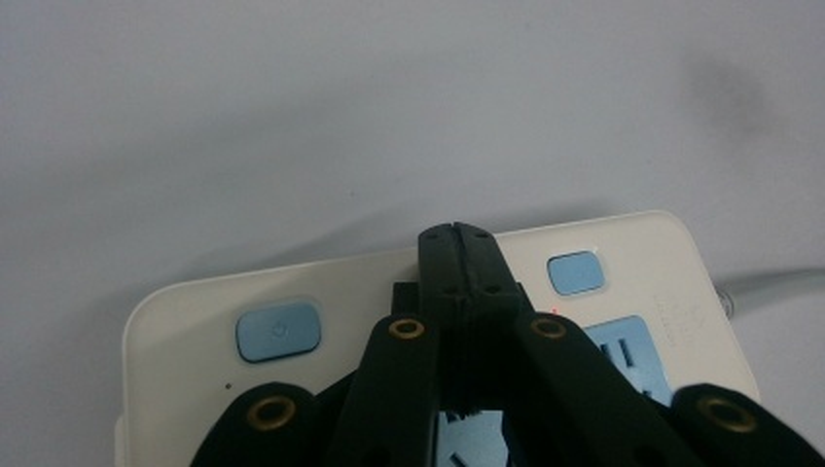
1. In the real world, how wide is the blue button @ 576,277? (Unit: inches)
It measures about 0.4 inches.
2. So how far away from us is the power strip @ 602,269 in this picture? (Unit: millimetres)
Close to 126 millimetres.
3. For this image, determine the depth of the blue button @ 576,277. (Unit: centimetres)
Roughly 12.2 centimetres.
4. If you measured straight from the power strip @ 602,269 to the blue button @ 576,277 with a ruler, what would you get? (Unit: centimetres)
They're about 1.0 centimetres apart.
